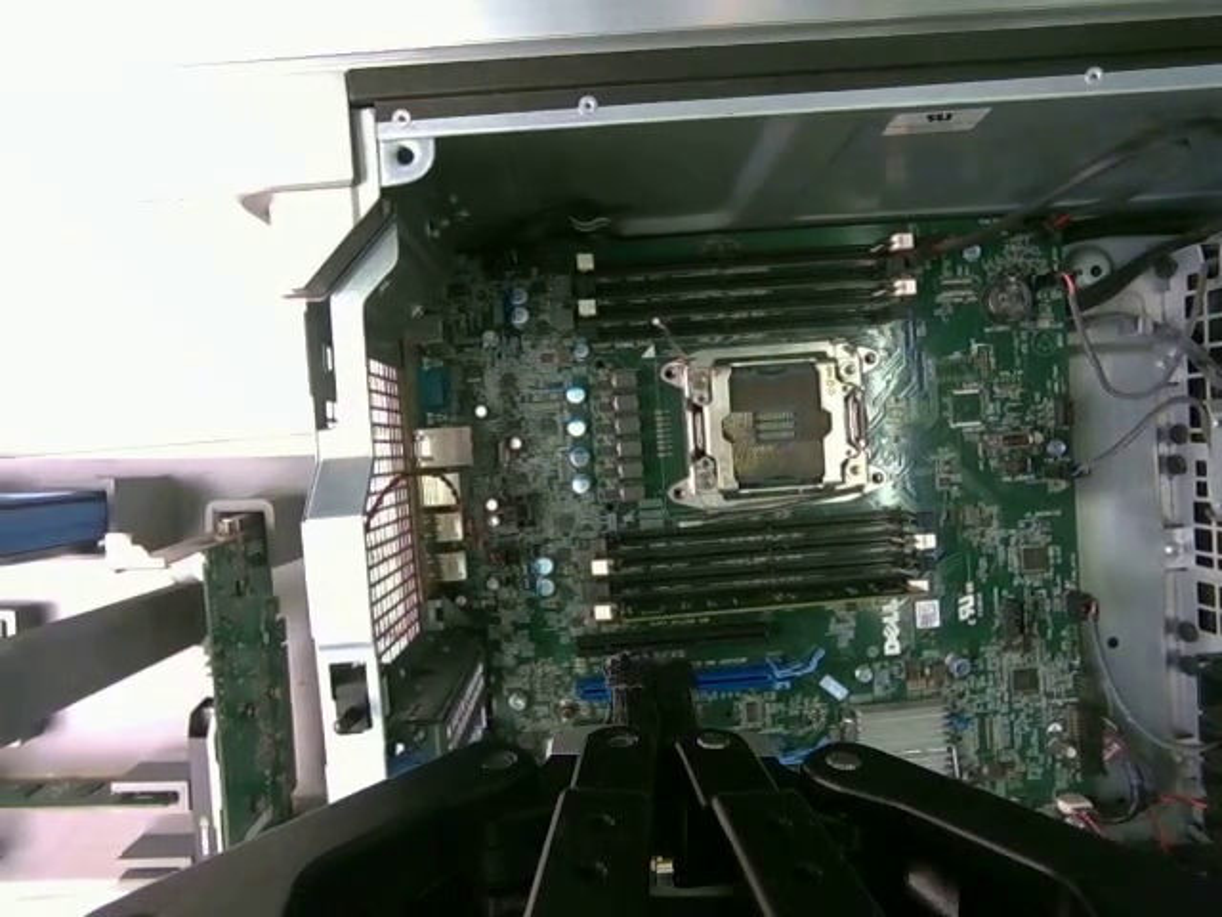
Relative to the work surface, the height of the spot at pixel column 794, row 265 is 21 mm.
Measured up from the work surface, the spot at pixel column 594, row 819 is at 283 mm.
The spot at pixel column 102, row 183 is 166 mm above the work surface.
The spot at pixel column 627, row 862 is 292 mm above the work surface.
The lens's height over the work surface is 368 mm.
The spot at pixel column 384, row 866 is 283 mm above the work surface.
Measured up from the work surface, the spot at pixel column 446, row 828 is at 278 mm.
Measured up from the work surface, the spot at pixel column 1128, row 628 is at 0 mm.
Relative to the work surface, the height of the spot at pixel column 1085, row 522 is 0 mm.
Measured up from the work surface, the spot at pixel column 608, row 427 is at 19 mm.
